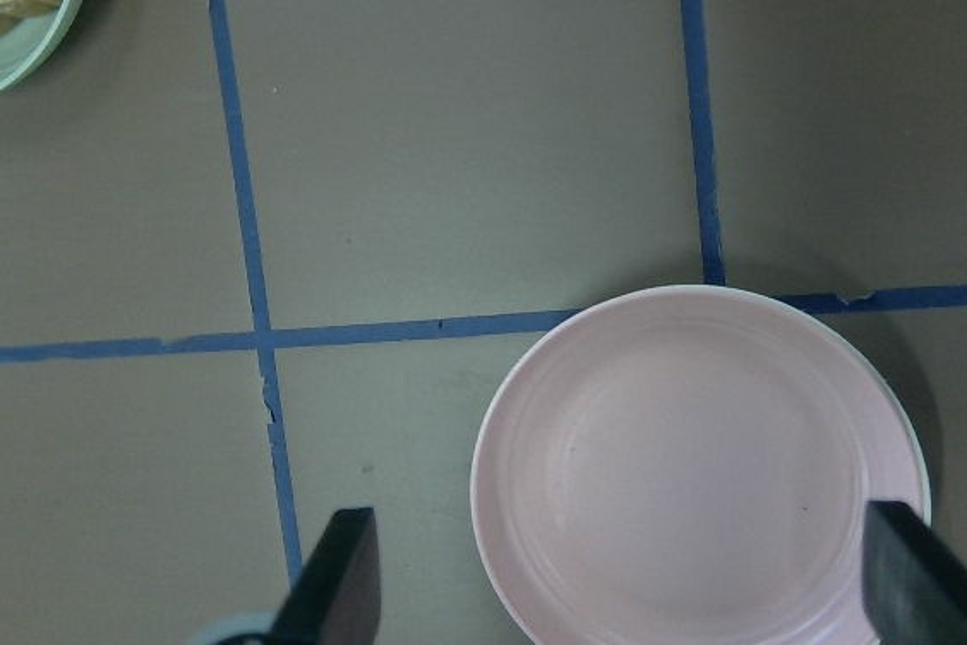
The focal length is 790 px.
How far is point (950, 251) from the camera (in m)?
0.36
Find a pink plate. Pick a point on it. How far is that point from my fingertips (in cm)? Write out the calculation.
Where the fingertips would meet: pixel (614, 521), depth ≈ 16.0 cm
Pink plate: pixel (683, 452), depth ≈ 39.0 cm
Forward = object depth − fingertip depth = 39.0 − 16.0 = 23.0 cm
Right of the fingertips ≈ 5.1 cm
Down from the fingertips ≈ 4.8 cm
Straight-line distance = √(forward² + right² + down²) = √(23.0² + 5.1² + 4.8²) = 24.0 cm
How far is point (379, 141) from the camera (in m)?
0.41
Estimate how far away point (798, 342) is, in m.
0.36
